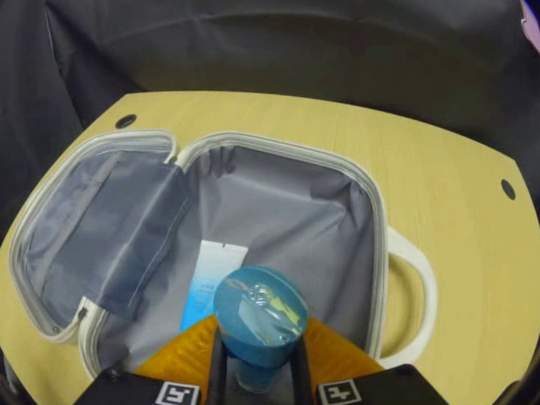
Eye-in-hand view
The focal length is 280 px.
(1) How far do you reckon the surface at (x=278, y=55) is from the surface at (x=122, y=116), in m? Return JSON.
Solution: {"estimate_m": 0.374}
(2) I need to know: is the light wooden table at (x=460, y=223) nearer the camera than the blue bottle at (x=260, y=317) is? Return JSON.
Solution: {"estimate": false}
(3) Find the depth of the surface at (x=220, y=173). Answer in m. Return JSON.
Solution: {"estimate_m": 0.353}
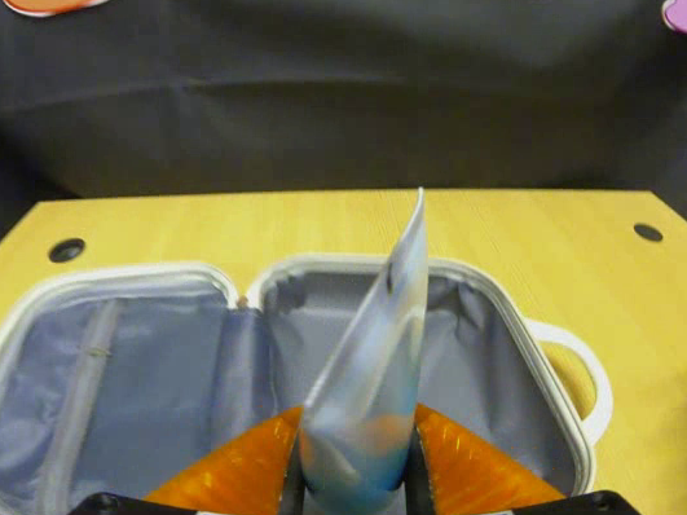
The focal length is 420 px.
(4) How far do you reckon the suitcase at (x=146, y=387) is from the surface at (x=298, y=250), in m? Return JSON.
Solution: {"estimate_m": 0.242}
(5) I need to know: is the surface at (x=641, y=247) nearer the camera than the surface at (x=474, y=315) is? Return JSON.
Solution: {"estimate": false}
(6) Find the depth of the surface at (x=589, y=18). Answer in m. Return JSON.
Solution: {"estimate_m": 0.392}
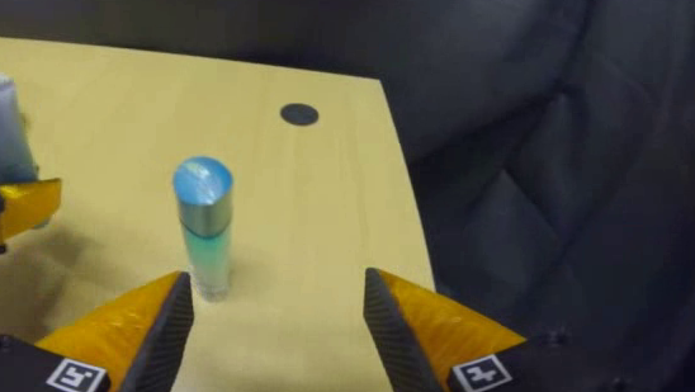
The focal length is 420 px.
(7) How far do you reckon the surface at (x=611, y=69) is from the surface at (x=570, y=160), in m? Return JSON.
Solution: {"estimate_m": 0.231}
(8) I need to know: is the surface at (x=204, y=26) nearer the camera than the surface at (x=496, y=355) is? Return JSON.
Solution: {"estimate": false}
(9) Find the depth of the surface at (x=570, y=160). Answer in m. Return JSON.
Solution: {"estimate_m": 0.788}
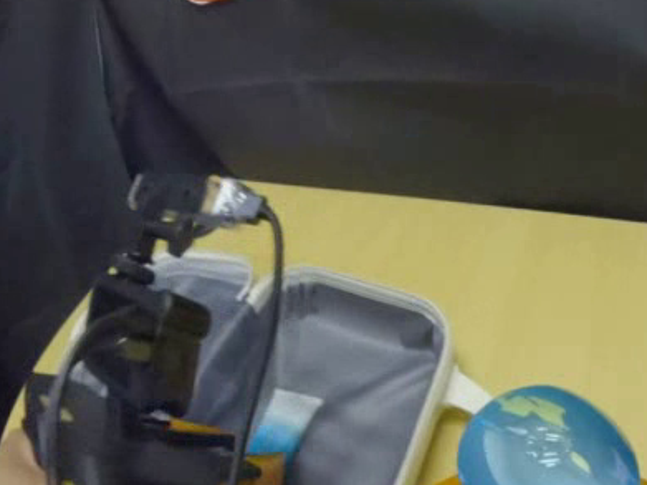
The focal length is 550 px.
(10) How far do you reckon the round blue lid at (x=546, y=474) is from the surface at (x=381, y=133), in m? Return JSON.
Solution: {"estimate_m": 0.712}
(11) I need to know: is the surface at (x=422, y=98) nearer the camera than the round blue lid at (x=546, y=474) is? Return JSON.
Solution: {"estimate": false}
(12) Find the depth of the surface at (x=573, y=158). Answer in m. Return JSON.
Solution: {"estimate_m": 0.642}
